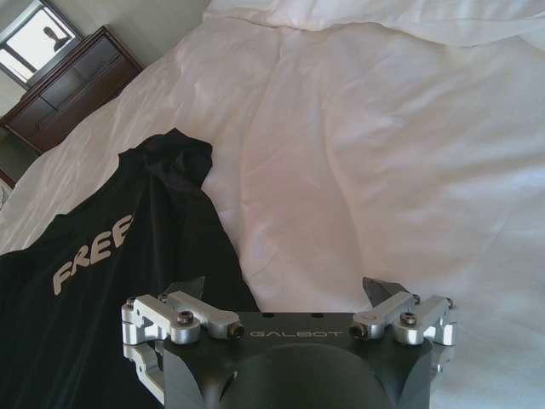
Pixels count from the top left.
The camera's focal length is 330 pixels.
* **the black fabric near (94, 282) → the white duvet near (358, 163) length:** 0.361 metres
* **the white duvet near (358, 163) distance from lens:** 0.297 metres
* **lens-to-black fabric near (94, 282) distance:** 0.432 metres
* **est. distance pixel (354, 308) to pixel (369, 242):** 0.049 metres
* **distance between pixel (110, 218) and pixel (158, 52):** 3.090 metres
* **distance camera to pixel (200, 203):** 0.383 metres
* **farther of pixel (158, 52) and pixel (490, 250):** pixel (158, 52)
